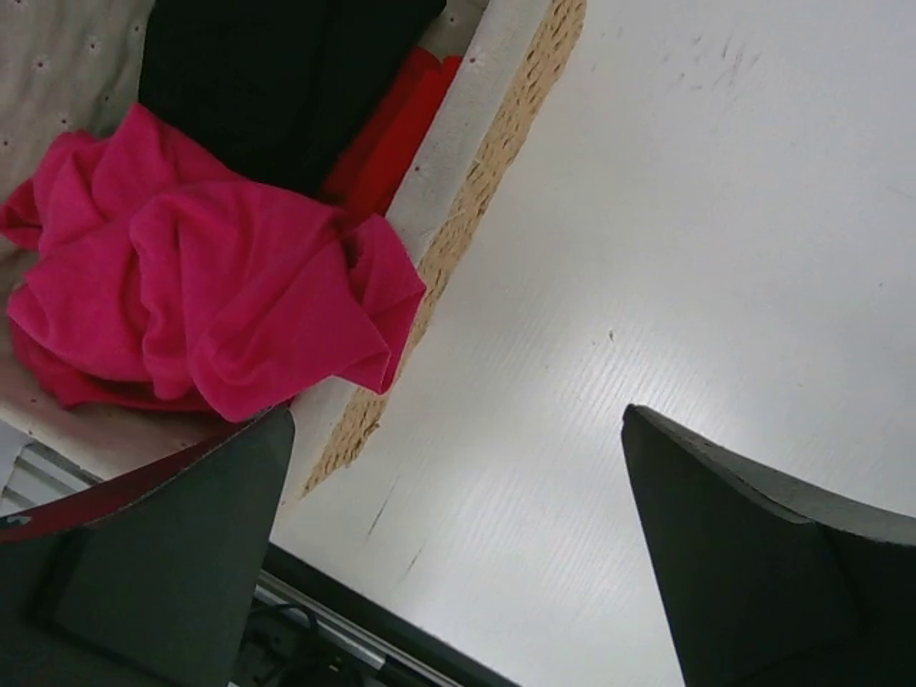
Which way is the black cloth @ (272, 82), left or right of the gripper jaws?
The answer is left.
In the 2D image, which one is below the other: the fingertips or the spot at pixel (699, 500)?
The spot at pixel (699, 500) appears below the fingertips in the 2D image.
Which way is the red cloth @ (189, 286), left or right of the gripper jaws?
The answer is left.
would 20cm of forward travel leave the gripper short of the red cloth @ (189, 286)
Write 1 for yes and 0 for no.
0
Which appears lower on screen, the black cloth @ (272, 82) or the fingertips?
The fingertips are lower in the 2D image.
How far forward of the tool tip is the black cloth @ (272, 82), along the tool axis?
About 242mm, forward only.
